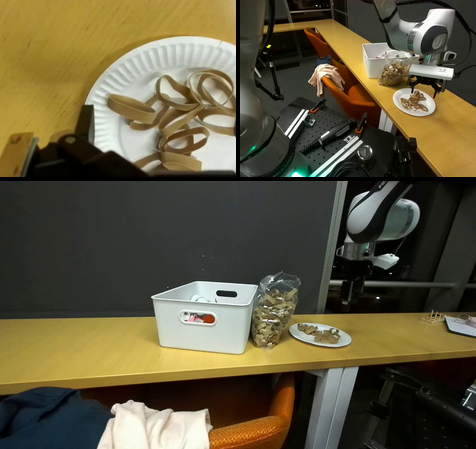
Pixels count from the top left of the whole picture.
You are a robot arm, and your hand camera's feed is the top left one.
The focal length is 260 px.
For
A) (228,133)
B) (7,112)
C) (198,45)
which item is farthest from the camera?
(7,112)

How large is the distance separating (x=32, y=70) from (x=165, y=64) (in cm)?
15.1

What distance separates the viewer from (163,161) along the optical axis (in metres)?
0.31

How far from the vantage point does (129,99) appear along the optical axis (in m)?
0.29

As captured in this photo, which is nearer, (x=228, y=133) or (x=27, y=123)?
(x=228, y=133)

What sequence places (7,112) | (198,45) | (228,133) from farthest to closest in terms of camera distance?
1. (7,112)
2. (228,133)
3. (198,45)

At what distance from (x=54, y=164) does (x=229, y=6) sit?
0.746 ft

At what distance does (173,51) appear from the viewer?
0.27 metres

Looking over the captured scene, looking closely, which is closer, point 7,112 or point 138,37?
point 138,37

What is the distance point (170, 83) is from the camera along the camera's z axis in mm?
283

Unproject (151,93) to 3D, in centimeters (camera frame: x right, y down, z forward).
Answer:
(3.8, 0.5, 29.1)

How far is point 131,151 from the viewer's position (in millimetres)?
317

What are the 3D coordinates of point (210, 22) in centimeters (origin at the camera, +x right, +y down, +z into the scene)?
(9.3, -6.6, 26.0)

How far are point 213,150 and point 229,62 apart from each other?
106mm

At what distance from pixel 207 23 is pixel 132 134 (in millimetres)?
149

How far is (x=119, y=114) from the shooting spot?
0.29 meters

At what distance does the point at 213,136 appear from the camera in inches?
11.72

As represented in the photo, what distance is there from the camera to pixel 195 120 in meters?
0.29

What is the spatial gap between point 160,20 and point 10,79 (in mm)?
186

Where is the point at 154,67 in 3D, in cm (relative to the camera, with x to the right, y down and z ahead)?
(3.9, -2.2, 27.7)

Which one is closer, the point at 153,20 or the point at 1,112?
the point at 153,20

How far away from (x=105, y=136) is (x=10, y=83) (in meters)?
0.13

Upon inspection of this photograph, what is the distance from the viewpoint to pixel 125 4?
265mm
